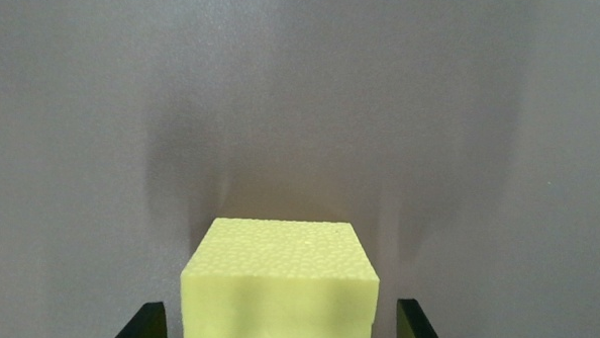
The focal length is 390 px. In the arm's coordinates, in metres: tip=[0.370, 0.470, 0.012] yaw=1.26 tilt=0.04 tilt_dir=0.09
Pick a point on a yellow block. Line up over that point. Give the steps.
Yellow block: at (279, 293)
Going straight down, the gripper lands at: (281, 307)
Error right in the picture ≈ 0.002 m
Error up in the picture ≈ 0.030 m
Picture right, in the arm's axes = (cos(yaw), sin(yaw)) = (cos(1.26), sin(1.26)) = (0.306, 0.952)
Picture up, in the arm's axes = (-sin(yaw), cos(yaw)) = (-0.952, 0.306)
Move = error right * picture right + error up * picture up = 0.002 * (0.306, 0.952) + 0.030 * (-0.952, 0.306) = (-0.028, 0.011) m
New position = tip + move = (0.370, 0.470) + (-0.028, 0.011) = (0.342, 0.481) m
Distance to move = sqrt((-0.028)^2 + 0.011^2) = 0.030 m
Lined up already (within 0.02 m)? 0.030 >= 0.02, so no
